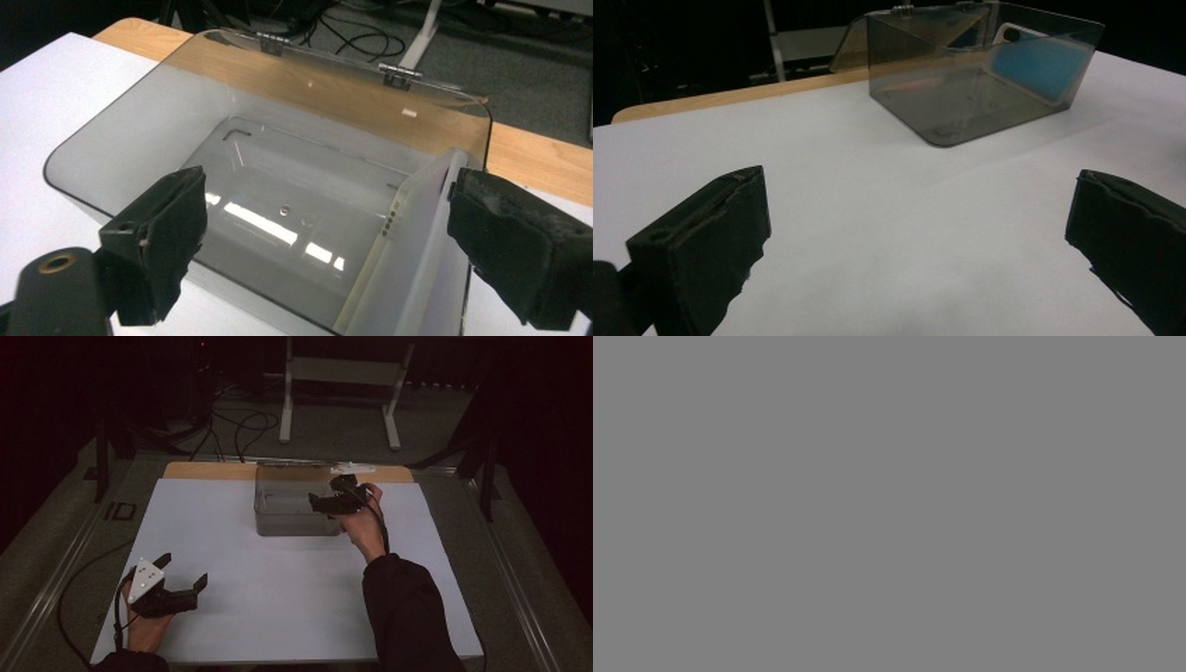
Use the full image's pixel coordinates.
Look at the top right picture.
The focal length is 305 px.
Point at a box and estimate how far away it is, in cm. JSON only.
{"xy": [971, 89], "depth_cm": 28.0}
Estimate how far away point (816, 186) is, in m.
0.260
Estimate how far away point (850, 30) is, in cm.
39.2
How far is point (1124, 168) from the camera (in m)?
0.290
